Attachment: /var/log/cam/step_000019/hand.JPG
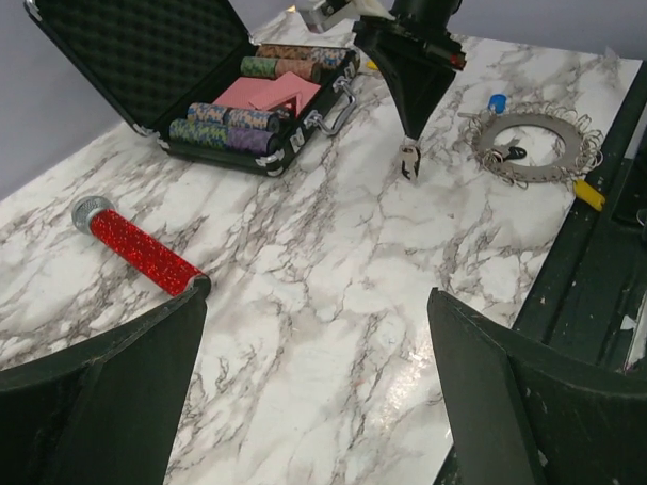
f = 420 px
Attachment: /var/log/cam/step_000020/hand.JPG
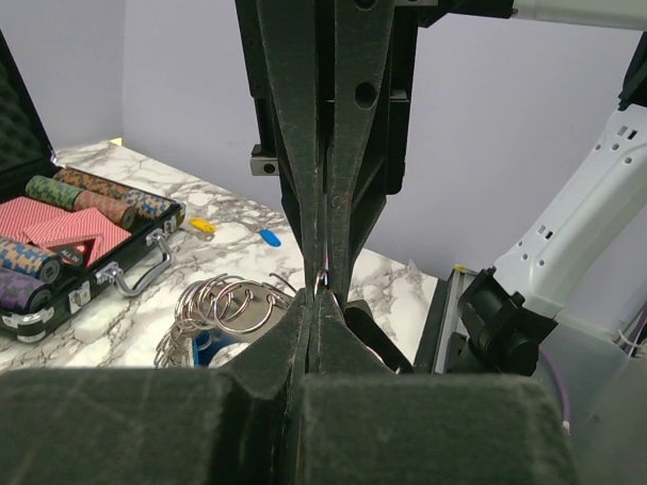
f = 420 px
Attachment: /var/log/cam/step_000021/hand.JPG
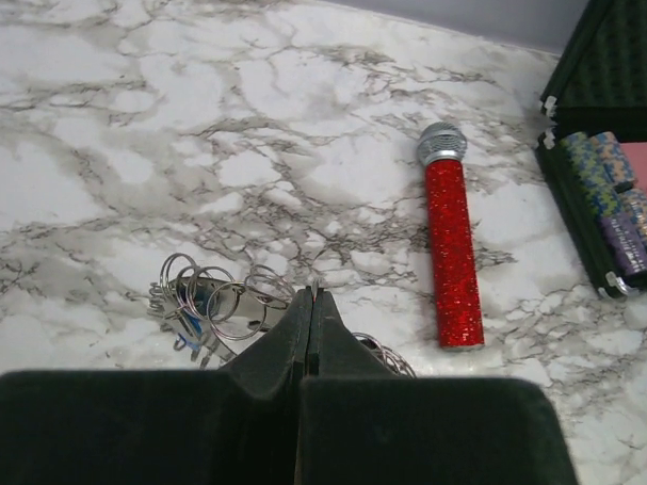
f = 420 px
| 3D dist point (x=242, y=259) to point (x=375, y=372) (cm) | 29.9 |
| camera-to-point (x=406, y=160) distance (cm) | 45.3 |
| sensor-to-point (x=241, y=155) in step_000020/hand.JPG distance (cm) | 81.7 |
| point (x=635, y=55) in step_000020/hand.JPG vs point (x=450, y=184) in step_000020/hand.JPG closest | point (x=635, y=55) in step_000020/hand.JPG |
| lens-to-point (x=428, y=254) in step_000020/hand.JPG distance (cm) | 75.7 |
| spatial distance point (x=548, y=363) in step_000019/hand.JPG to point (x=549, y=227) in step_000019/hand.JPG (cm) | 40.9 |
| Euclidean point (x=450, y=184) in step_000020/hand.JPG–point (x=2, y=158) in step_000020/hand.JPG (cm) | 65.9 |
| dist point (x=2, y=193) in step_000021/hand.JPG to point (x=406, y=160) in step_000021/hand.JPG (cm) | 37.0 |
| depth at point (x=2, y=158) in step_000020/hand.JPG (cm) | 57.0 |
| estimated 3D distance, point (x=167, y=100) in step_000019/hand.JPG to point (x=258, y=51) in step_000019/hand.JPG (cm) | 19.3 |
